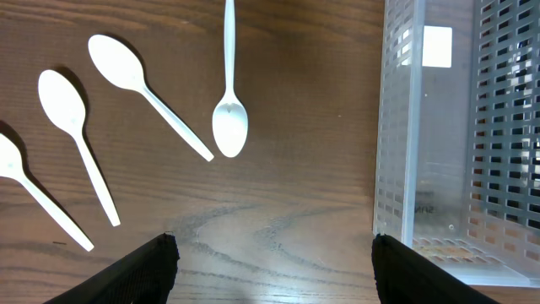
remaining gripper advance to the spoon at [119, 66]? Roughly 222 millimetres.
Give me the side offset to the spoon at [119, 66], measured from the fingertips. Probably 159 millimetres to the left.
What's the remaining forward stroke to the white basket at [458, 176]? The white basket at [458, 176] is 194 millimetres ahead.
